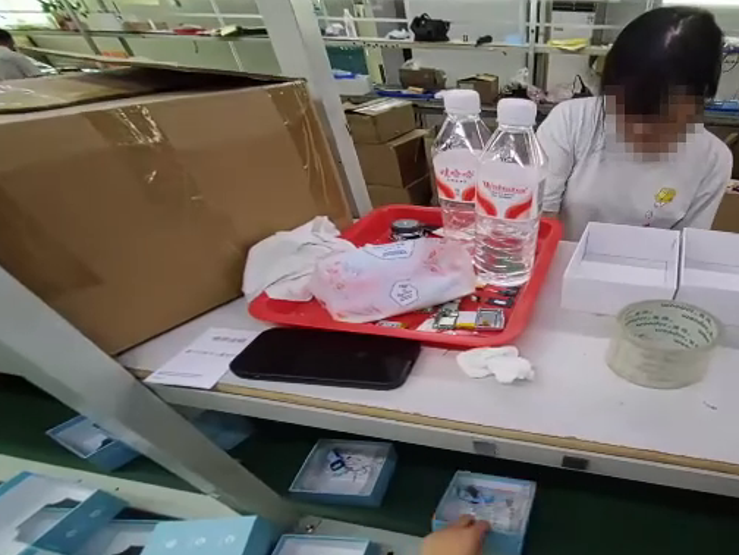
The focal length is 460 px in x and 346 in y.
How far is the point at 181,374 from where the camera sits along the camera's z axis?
46.3 centimetres

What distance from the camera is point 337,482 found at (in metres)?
0.791

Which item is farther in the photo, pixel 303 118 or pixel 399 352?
pixel 303 118

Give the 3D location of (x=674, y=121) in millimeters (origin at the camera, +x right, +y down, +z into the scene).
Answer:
(499, -355, 725)

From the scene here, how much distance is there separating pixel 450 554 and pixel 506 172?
543mm

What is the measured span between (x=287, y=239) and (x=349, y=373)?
202 mm

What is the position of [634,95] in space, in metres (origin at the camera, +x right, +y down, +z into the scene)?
(0.415, -0.388, 0.717)

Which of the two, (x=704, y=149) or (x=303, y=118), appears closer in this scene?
(x=303, y=118)

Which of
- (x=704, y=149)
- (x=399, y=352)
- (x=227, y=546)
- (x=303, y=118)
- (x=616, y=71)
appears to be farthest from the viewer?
(x=704, y=149)

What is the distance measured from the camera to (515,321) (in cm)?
41.9

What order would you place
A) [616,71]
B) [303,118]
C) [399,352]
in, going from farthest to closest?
[616,71]
[303,118]
[399,352]

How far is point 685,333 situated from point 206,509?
0.895 m

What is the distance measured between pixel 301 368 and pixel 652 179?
0.846m

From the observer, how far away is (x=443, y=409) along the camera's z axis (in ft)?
1.176

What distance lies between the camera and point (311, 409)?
40.4 centimetres

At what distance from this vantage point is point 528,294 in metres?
0.459

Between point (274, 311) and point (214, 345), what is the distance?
0.068 m

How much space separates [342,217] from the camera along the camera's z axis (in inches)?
25.11

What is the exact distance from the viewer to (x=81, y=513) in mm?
758

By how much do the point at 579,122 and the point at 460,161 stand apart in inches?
22.53

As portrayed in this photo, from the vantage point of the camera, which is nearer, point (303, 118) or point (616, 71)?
point (303, 118)

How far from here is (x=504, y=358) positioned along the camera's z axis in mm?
373

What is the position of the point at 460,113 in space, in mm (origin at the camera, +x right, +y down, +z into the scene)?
(89, -201, 470)
